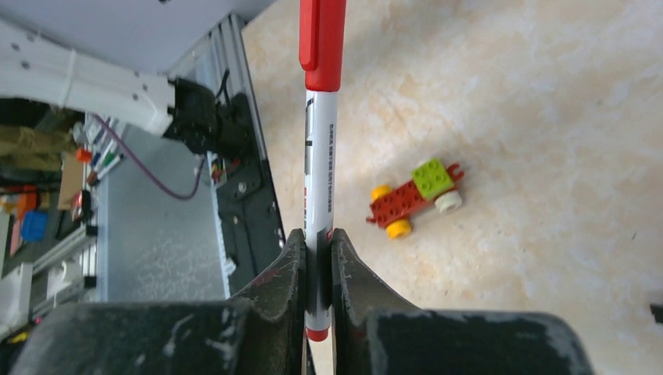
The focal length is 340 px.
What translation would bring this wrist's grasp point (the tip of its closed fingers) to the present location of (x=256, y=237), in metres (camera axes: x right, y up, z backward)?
(-0.111, -0.052, -0.368)

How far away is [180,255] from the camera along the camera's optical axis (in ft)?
1.966

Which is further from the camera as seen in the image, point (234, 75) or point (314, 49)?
point (234, 75)

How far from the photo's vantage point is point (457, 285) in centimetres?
35.5

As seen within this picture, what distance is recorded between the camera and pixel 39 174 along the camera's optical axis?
2.681m

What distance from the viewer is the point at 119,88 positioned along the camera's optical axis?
0.402 metres

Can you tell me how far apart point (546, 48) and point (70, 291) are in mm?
965

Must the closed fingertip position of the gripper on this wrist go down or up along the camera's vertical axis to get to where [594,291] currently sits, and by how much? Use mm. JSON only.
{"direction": "down", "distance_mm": 70}

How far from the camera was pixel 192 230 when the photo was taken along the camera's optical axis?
599 millimetres

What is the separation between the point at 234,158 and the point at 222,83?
168mm

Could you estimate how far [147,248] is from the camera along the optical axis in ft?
2.162

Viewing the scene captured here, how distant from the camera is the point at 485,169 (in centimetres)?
36.6

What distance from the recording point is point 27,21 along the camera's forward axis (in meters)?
0.600

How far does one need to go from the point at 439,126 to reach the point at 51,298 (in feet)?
3.030

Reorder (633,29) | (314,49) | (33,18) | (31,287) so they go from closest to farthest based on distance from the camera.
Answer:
1. (314,49)
2. (633,29)
3. (33,18)
4. (31,287)

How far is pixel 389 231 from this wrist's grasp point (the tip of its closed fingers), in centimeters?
24.7

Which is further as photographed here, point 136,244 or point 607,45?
point 136,244

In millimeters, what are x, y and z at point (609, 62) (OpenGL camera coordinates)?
(272, 125, -327)

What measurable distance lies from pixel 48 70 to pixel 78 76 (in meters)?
0.026

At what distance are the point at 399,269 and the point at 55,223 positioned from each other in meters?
3.301

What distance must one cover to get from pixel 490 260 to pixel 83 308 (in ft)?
1.208

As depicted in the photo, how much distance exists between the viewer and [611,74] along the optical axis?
1.062 feet

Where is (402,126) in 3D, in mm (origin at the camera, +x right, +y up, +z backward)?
(90, 81, -432)

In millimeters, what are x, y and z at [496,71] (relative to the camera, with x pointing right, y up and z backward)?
(188, 135, -383)

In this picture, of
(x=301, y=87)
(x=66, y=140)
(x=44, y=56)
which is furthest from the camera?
(x=66, y=140)

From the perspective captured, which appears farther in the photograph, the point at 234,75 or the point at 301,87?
the point at 234,75

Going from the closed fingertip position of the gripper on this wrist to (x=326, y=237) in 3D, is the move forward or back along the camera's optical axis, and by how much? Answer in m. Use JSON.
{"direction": "back", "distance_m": 0.029}
